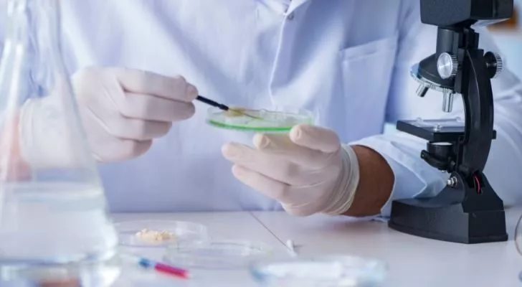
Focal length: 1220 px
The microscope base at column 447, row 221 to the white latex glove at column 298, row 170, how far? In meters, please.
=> 0.17 m
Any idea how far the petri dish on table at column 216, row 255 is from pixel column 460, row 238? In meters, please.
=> 0.27 m
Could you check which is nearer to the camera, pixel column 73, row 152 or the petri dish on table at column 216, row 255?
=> Pixel column 73, row 152
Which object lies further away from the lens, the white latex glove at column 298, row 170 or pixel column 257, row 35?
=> Pixel column 257, row 35
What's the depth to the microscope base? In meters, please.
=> 1.28 m
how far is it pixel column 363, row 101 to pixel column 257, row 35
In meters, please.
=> 0.18 m
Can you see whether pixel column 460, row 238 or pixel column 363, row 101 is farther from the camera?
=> Pixel column 363, row 101
